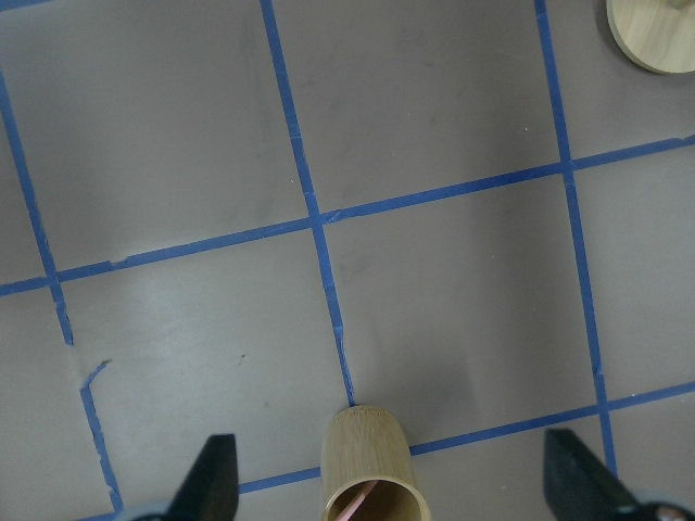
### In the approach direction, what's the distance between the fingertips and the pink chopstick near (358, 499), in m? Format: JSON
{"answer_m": 0.239}

